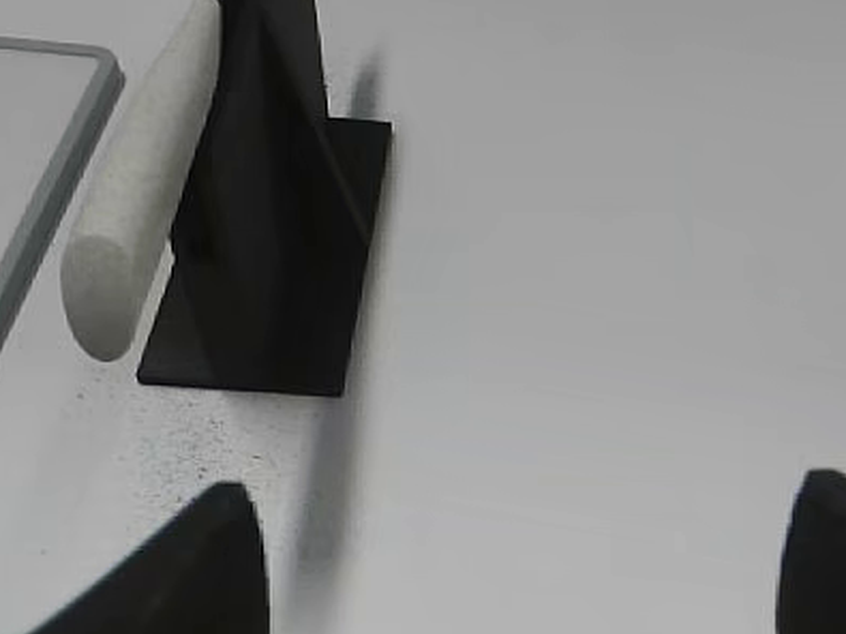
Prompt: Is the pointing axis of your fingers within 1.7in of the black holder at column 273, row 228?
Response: No

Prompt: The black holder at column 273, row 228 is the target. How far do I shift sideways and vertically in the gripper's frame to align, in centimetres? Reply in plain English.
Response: In the gripper frame, pointing the fingers straight at the black holder at column 273, row 228 calls for a shift of 9.3cm to the left and 5.2cm down.

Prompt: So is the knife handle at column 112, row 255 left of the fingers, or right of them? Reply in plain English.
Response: Relative to the end effector, the knife handle at column 112, row 255 falls on the left.

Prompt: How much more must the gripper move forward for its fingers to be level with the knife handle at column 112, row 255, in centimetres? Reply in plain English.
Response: Moving straight along its axis, the tool tip reaches the level of the knife handle at column 112, row 255 after 14.5cm.

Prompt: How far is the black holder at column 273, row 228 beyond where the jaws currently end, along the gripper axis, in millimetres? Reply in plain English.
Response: The gripper's remaining advance to be level with the black holder at column 273, row 228 is 286mm.

